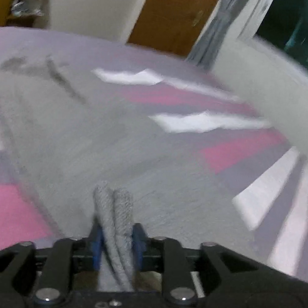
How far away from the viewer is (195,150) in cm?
37.4

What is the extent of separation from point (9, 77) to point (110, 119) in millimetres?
172

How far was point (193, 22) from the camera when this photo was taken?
6.383 ft

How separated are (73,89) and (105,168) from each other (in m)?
0.17

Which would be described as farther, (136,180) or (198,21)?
(198,21)

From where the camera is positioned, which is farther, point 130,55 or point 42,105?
point 130,55

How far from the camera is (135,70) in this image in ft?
1.96

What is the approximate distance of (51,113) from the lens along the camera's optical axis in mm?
254

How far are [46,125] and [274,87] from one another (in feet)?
6.29

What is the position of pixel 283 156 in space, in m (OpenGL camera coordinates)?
(0.461, 0.003, -0.713)

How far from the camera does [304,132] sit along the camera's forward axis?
1.57m

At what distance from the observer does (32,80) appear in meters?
0.29

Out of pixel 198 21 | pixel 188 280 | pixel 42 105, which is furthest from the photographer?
pixel 198 21

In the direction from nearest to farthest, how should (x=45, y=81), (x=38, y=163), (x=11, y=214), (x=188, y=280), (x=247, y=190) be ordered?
(x=188, y=280) → (x=11, y=214) → (x=38, y=163) → (x=45, y=81) → (x=247, y=190)

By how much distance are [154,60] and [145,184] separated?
719 millimetres

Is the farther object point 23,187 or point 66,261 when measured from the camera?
point 23,187

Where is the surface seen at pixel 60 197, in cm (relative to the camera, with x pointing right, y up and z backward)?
(-7.1, -3.3, -16.2)

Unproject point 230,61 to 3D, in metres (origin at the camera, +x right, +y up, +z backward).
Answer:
(0.704, 0.831, -1.847)

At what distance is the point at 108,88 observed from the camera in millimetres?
391

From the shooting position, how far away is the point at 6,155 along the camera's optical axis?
17.6 centimetres

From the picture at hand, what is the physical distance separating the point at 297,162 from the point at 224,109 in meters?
0.40

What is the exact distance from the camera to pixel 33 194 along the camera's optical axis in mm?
162

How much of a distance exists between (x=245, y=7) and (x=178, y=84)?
1.68m
